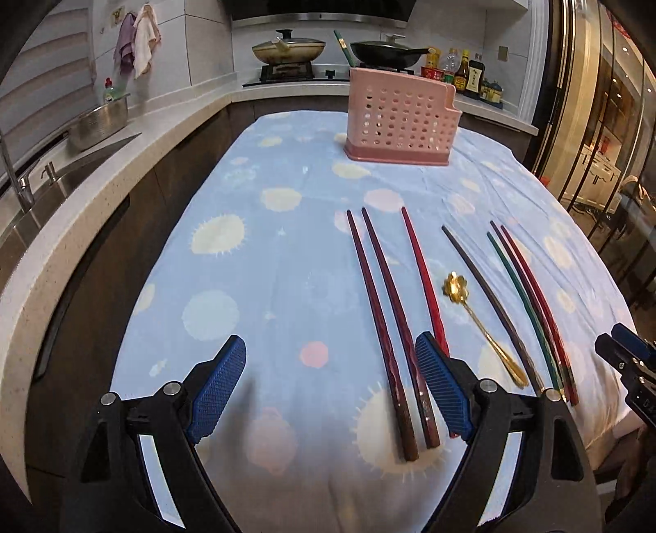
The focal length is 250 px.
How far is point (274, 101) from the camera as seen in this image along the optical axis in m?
0.718

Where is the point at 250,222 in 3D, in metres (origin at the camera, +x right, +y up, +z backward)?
(-0.083, 0.046, -0.256)

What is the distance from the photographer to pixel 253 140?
0.425m

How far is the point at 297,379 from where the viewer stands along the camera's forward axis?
0.152 meters

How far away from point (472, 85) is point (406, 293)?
1.329 metres

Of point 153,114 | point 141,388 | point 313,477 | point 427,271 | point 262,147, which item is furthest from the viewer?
point 153,114

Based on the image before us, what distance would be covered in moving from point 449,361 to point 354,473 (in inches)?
3.68

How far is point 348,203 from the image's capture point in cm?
28.2

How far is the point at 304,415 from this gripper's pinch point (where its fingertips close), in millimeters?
59

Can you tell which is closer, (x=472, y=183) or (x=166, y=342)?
(x=166, y=342)

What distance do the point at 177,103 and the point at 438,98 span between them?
856mm

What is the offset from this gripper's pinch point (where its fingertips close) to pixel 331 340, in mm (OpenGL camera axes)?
(2, -17, -41)

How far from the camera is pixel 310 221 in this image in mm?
259

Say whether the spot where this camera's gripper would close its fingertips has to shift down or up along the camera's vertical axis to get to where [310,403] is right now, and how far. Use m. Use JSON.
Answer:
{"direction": "down", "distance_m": 0.051}

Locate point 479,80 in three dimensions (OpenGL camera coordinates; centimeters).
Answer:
(75.4, 92.8, -83.6)

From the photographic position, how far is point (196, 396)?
0.221 feet

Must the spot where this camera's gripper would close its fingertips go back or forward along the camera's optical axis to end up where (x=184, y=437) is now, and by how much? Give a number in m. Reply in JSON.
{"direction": "back", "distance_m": 0.082}

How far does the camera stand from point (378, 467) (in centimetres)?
11.3

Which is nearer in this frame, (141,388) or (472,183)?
(141,388)

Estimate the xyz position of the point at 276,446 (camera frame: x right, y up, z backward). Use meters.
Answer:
(-0.031, -0.108, -0.121)

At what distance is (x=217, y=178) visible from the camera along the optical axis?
323 millimetres

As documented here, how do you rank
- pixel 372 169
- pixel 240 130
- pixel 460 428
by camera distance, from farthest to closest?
pixel 240 130
pixel 372 169
pixel 460 428

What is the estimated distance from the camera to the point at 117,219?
0.266m

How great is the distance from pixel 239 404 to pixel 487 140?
777mm

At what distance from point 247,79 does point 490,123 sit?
44.50 inches

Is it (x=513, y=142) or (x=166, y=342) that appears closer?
(x=166, y=342)

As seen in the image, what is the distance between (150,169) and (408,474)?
1.740ft
